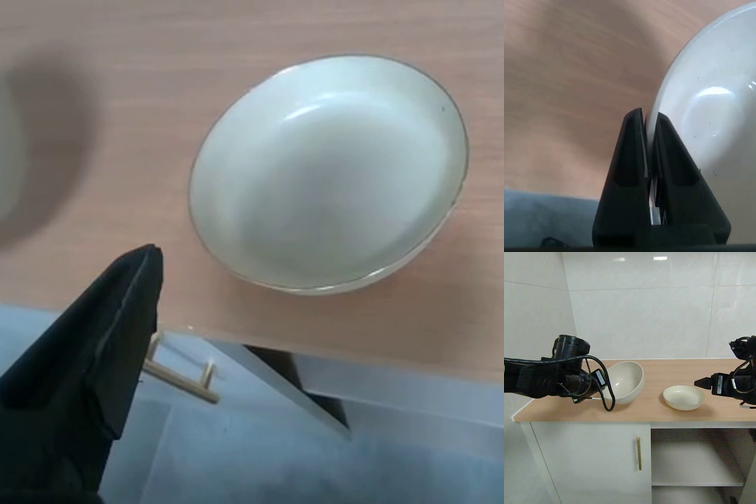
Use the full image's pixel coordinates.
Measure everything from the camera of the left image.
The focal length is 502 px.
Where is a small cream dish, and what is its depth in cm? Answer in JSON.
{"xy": [329, 173], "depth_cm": 25.8}
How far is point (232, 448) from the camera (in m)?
1.012
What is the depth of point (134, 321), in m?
0.101
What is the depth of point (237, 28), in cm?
33.7
